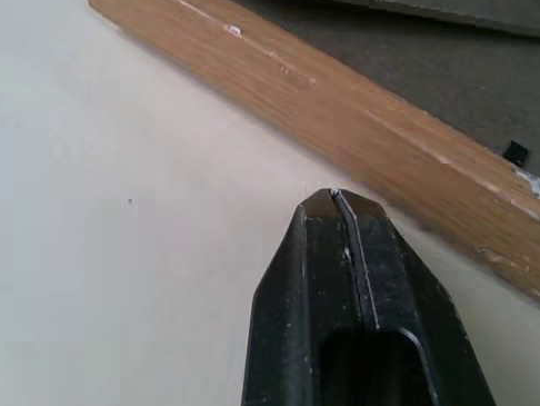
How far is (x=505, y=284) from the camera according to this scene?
0.321 feet

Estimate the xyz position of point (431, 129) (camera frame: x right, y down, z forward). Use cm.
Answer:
(3.4, -1.5, 8.9)

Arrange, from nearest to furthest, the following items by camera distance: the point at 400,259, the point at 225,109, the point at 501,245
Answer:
1. the point at 400,259
2. the point at 501,245
3. the point at 225,109

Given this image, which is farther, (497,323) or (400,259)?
(497,323)

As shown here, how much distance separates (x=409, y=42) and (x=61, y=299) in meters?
0.101

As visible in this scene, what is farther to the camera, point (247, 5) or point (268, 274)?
point (247, 5)

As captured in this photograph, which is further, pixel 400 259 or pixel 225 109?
pixel 225 109

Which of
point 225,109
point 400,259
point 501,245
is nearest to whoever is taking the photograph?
point 400,259

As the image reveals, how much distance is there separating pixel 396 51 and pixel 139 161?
70 mm

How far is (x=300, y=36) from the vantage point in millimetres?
102

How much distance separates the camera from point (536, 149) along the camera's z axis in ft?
0.315

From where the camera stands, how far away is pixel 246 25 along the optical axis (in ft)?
0.334

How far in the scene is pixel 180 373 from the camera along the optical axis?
3.47 inches

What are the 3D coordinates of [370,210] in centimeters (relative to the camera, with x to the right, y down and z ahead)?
(1.9, 0.1, 8.0)

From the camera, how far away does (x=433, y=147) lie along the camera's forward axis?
0.086 metres

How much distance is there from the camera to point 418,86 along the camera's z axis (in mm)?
101

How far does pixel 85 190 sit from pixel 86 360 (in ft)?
0.131

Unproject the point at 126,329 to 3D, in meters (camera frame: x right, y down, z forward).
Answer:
(-0.029, 0.026, 0.092)

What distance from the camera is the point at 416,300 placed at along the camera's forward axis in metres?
0.062

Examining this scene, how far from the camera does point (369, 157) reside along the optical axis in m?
0.097

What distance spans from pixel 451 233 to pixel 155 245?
6.7cm

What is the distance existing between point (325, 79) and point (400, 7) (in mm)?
34

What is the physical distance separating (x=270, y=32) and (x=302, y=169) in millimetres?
33
